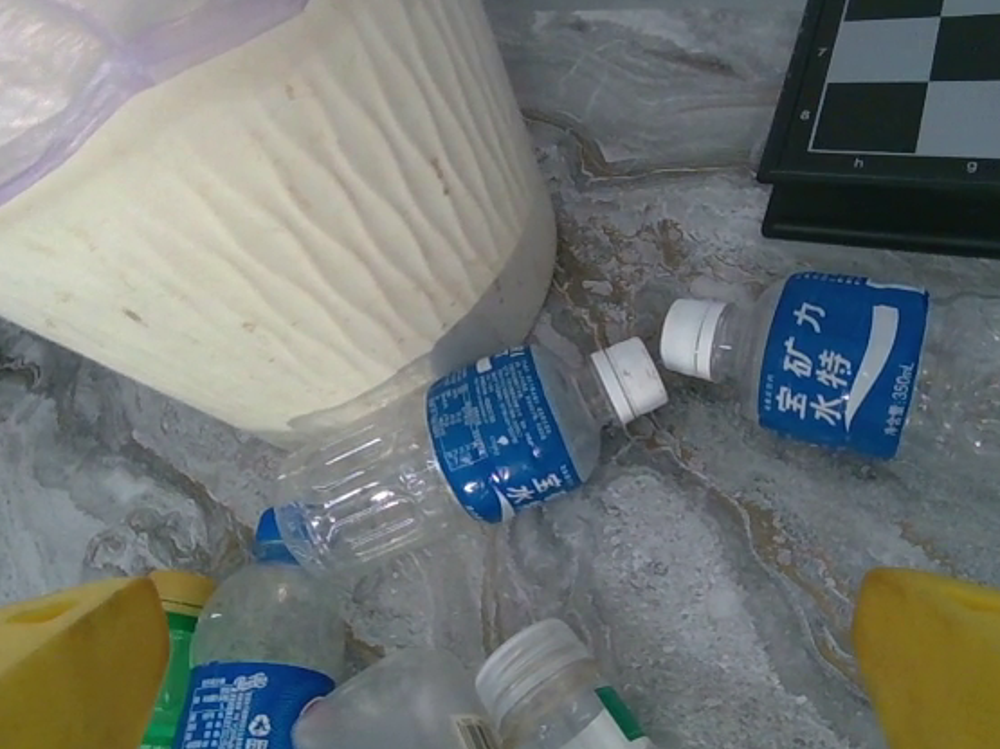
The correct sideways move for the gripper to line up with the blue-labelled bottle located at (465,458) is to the left.
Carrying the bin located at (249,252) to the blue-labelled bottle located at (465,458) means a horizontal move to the right in the frame.
